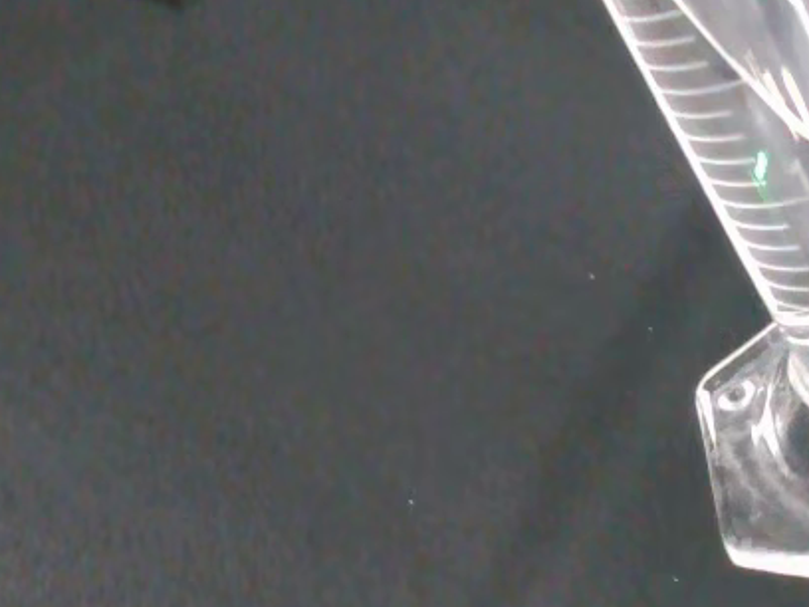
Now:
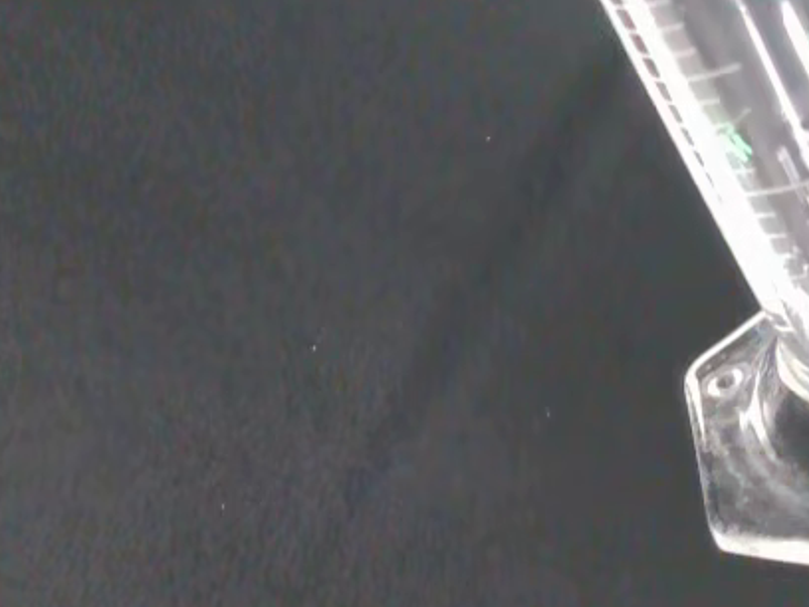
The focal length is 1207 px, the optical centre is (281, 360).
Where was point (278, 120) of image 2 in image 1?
[367, 259]
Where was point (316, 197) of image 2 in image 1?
[408, 339]
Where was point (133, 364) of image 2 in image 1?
[215, 517]
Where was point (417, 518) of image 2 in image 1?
out of view
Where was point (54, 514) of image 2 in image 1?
out of view
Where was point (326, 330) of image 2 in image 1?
[422, 482]
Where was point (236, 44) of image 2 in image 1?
[322, 183]
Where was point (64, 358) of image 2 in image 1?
[141, 510]
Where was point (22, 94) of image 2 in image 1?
[103, 234]
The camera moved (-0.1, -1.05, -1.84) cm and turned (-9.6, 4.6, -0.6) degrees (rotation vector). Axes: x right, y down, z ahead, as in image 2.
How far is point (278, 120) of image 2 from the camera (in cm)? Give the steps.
Same point in image 1: (367, 259)
Lens distortion: small
Corrected for the turn = (367, 259) rotated by (9.6, -4.6, 0.6) degrees = (273, 51)
Disparity in y = 51 − 120 = -69 px
Pixels from centre = 51 − 360 = -309 px
Depth = (focal length × move down − pixels from centre × move ahead) ÷ disparity = (1207 × (-1.05) − (-309) × (-1.84)) ÷ (-69) = (-1267.35 − 568.56) ÷ (-69) = -1835.91 ÷ (-69) = 26.6 cm
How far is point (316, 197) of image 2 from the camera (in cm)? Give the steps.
Same point in image 1: (408, 339)
Lens distortion: small
Corrected for the turn = (408, 339) rotated by (9.6, -4.6, 0.6) degrees = (313, 136)
Disparity in y = 136 − 197 = -61 px
Pixels from centre = 136 − 360 = -224 px
Depth = (focal length × move down − pixels from centre × move ahead) ÷ disparity = (1207 × (-1.05) − (-224) × (-1.84)) ÷ (-61) = (-1267.35 − 412.16) ÷ (-61) = -1679.51 ÷ (-61) = 27.5 cm
